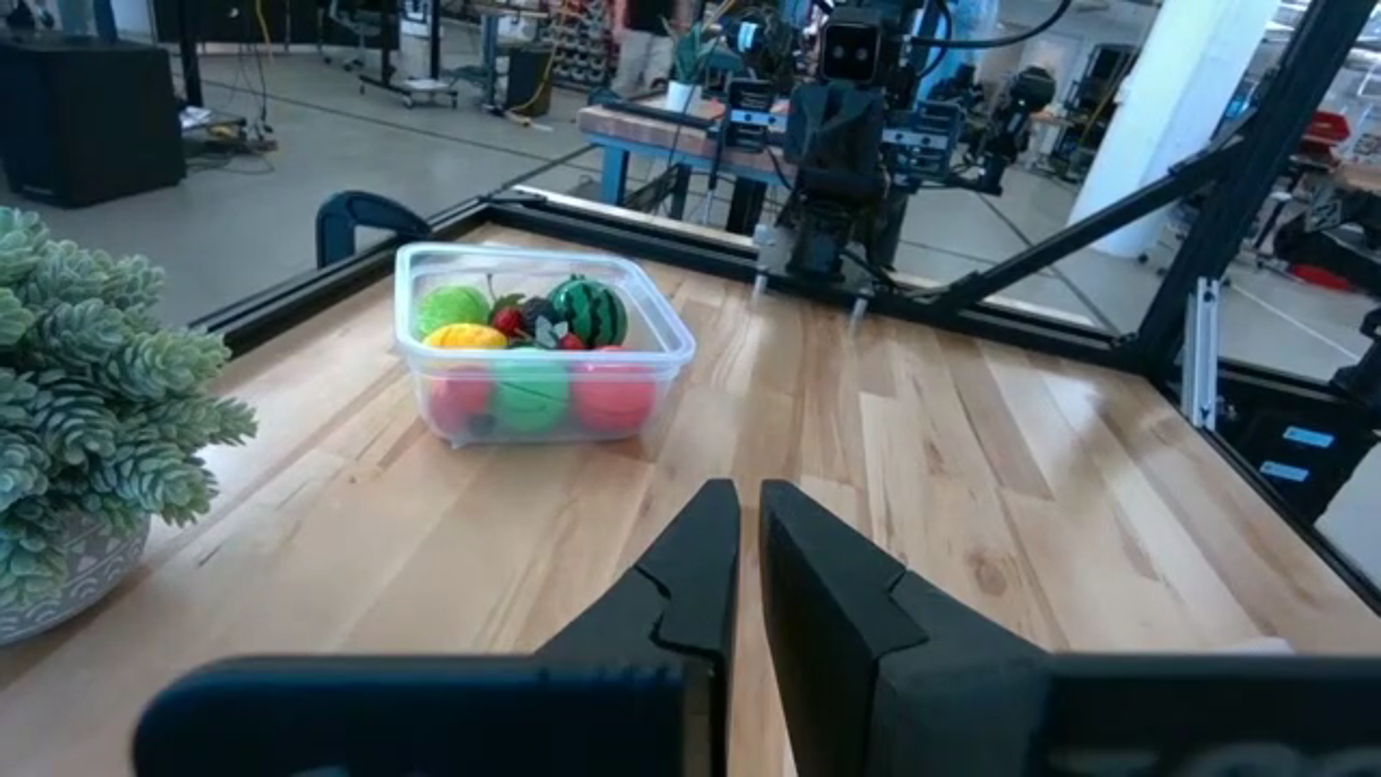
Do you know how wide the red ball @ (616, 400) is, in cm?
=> 5 cm
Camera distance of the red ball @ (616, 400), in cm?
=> 41 cm
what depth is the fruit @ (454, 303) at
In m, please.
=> 0.46 m
